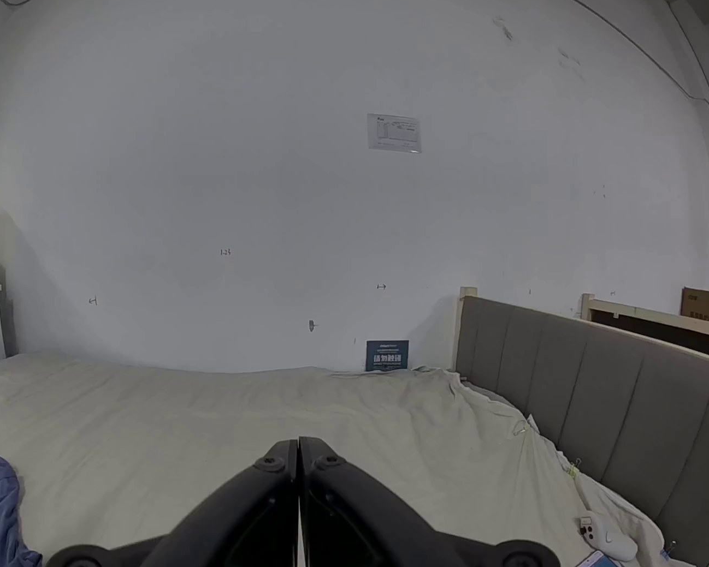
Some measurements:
Q: Estimate depth: the point at (286, 39). In meters, please.
A: 1.10
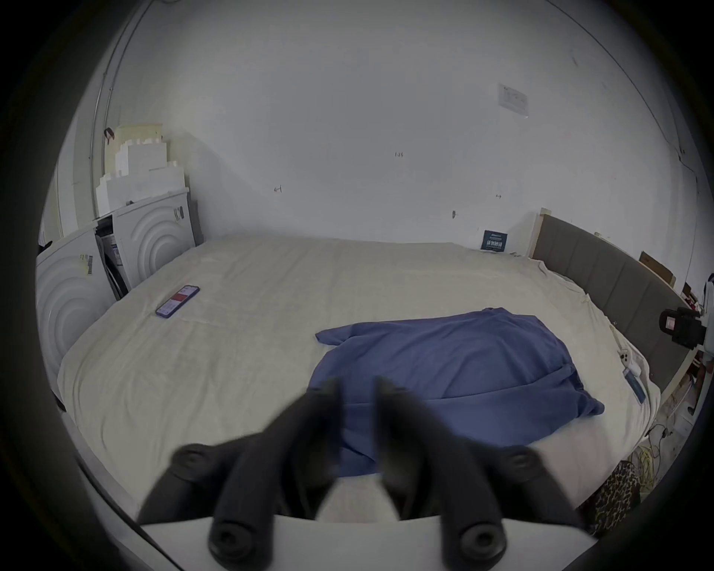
Q: Estimate depth: the point at (341, 139). In meters, please.
A: 0.90
